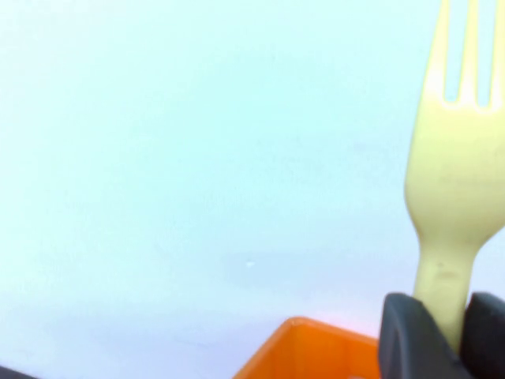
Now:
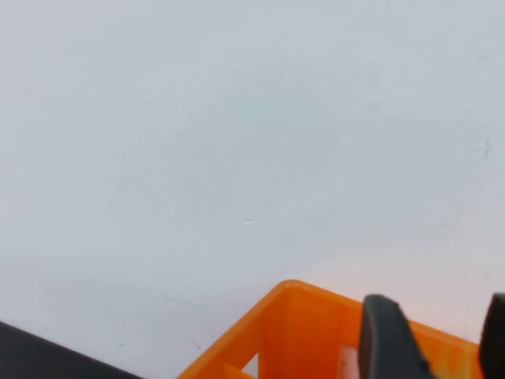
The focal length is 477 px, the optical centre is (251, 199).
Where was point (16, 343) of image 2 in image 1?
out of view
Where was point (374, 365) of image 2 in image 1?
on the gripper
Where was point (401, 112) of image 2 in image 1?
[384, 145]
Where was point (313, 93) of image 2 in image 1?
[300, 133]
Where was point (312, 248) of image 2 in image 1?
[314, 279]
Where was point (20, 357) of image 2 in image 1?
out of view
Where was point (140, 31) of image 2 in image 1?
[132, 86]
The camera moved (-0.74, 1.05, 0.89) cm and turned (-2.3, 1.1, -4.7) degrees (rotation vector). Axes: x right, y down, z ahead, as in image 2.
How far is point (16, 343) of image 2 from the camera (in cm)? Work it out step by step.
In image 1: out of view, so can't triangulate
Depth ≈ 42.6 cm
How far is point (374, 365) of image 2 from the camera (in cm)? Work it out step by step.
In image 1: it moves with the camera, so can't triangulate
Depth ≈ 8.7 cm
